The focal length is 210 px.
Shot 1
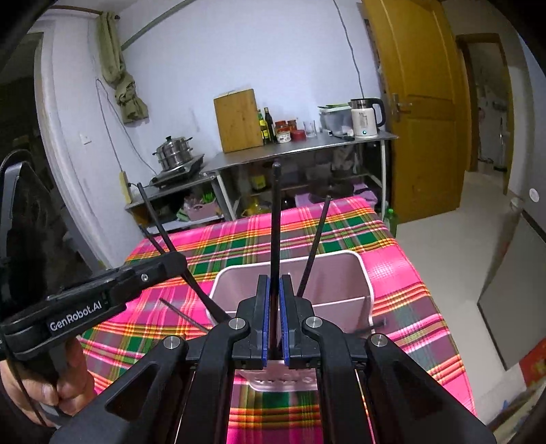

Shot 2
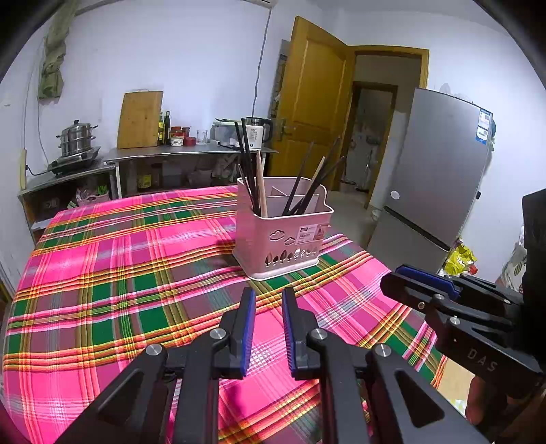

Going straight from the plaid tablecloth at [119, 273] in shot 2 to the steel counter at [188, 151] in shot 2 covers 1.109m.
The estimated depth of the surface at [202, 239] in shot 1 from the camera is 0.566m.
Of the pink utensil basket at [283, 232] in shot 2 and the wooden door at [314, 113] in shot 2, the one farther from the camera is the wooden door.
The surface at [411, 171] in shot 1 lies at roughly 1.201m from the camera.
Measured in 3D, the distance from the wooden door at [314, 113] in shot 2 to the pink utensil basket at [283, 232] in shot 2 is 1.668m.
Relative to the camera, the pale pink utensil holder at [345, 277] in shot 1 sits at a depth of 0.212m.
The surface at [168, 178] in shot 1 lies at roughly 1.182m from the camera.
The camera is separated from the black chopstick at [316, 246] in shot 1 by 0.160m.
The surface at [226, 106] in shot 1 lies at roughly 1.312m from the camera.
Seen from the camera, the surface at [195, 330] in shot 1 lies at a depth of 0.314m.
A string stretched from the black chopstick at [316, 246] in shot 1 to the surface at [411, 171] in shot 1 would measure 1.468m.
